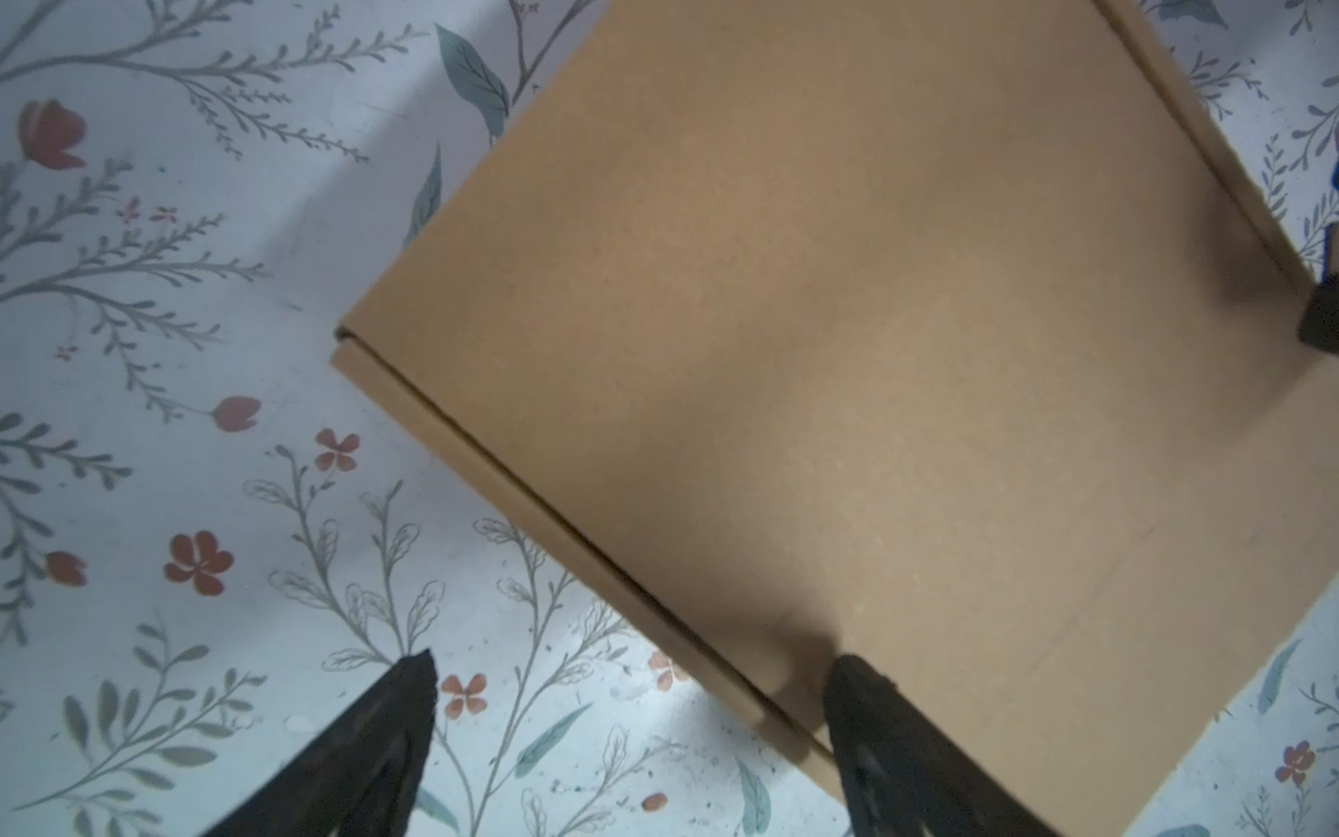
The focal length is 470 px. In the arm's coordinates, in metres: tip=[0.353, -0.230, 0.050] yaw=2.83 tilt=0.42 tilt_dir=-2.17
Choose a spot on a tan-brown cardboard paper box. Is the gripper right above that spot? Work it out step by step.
Tan-brown cardboard paper box: pixel (839, 318)
Going straight down, the gripper lands at: (637, 678)
Error right in the image ≈ 0.041 m
Error up in the image ≈ 0.069 m
Image right, in the arm's axes = (cos(yaw), sin(yaw)) = (cos(2.83), sin(2.83)) = (-0.952, 0.307)
Image up, in the arm's axes = (-sin(yaw), cos(yaw)) = (-0.307, -0.952)
Move = error right * image right + error up * image up = 0.041 * (-0.952, 0.307) + 0.069 * (-0.307, -0.952) = (-0.060, -0.053) m
Goal = tip + move = (0.353, -0.230) + (-0.060, -0.053) = (0.293, -0.283) m
Distance to move = sqrt((-0.060)^2 + (-0.053)^2) = 0.080 m
Lined up (within 0.02 m)? 0.080 >= 0.02, so no
